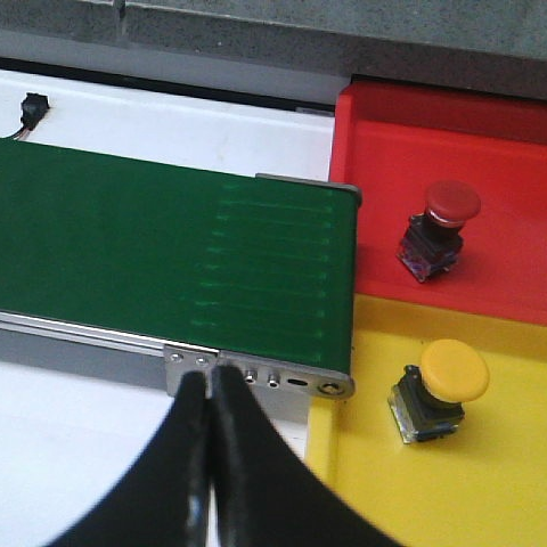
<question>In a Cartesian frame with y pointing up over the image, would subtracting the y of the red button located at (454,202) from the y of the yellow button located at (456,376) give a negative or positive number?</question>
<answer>negative</answer>
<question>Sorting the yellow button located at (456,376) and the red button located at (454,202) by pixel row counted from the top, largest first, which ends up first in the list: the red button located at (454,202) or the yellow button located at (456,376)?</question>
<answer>the yellow button</answer>
